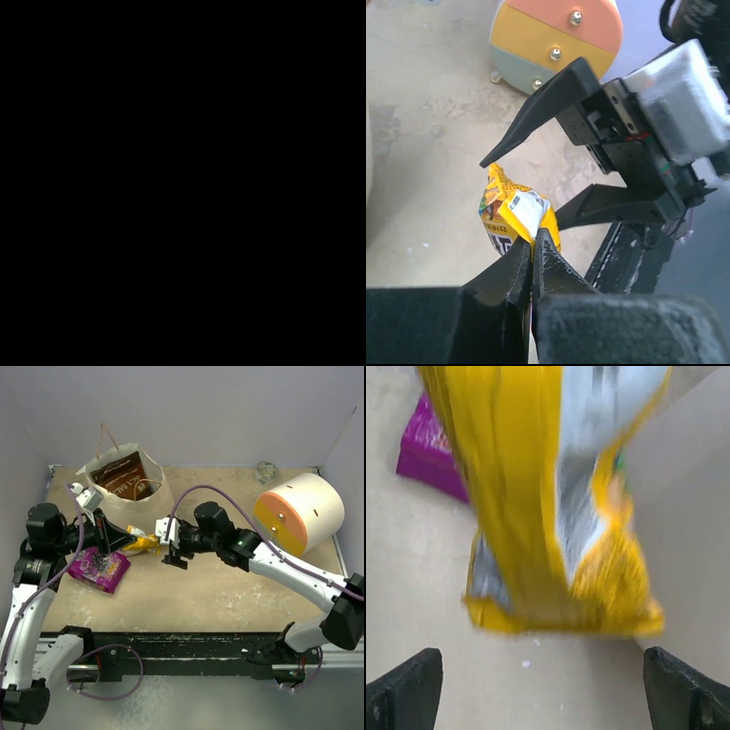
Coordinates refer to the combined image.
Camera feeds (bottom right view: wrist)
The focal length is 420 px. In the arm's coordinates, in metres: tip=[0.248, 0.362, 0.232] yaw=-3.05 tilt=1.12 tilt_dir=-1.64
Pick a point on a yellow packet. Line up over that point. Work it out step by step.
Yellow packet: pixel (548, 508)
Going straight down, the gripper lands at: (542, 655)
Gap right in the picture ≈ -0.019 m
Gap up in the picture ≈ 0.023 m
Picture right, in the arm's axes = (cos(yaw), sin(yaw)) = (cos(-3.05), sin(-3.05)) = (-0.996, -0.091)
Picture up, in the arm's axes = (-sin(yaw), cos(yaw)) = (0.091, -0.996)
Move = gap right × picture right + gap up × picture up = -0.019 × (-0.996, -0.091) + 0.023 × (0.091, -0.996) = (0.021, -0.021) m
Goal = tip + move = (0.248, 0.362) + (0.021, -0.021) = (0.269, 0.341) m
Length of the move = √(0.021² + (-0.021)²) = 0.030 m
Lined up before moving (within 0.02 m)? 0.030 ≥ 0.02, so no
